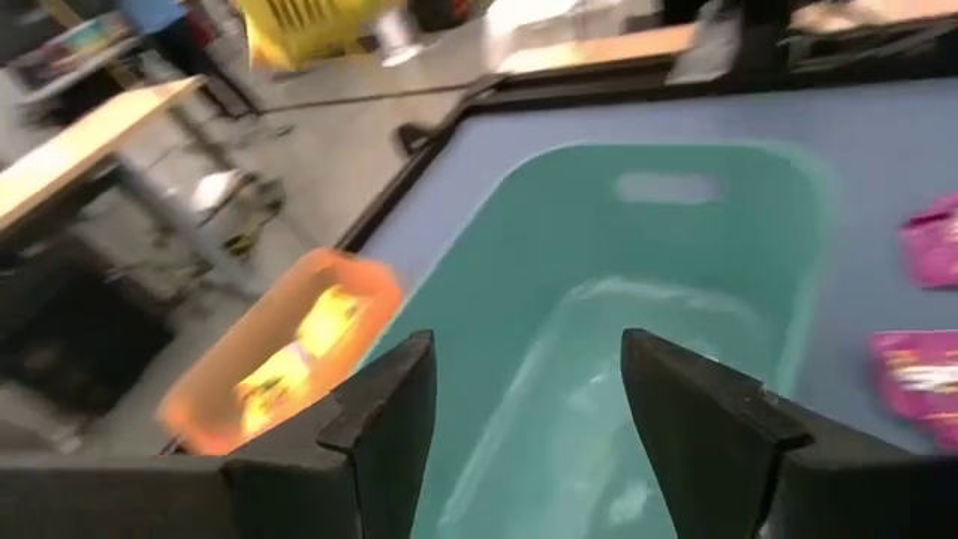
* **TCP lateral offset to the magenta packet at (930, 231):** 27.5cm right
* **the magenta packet at (930, 231) depth from viewpoint:** 30.7cm
